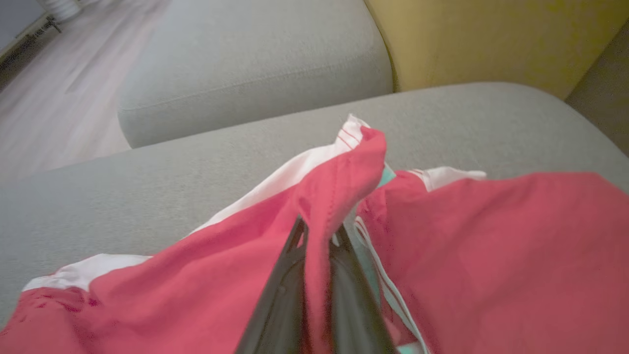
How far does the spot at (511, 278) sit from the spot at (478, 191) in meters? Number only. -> 0.05
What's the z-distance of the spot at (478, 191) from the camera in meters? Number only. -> 0.15
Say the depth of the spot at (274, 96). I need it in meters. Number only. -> 0.43
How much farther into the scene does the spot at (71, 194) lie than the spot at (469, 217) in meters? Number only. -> 0.13
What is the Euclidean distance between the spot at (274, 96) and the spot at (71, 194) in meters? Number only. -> 0.32
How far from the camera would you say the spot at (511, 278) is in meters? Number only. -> 0.13
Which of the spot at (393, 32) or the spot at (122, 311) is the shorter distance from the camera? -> spot at (122, 311)
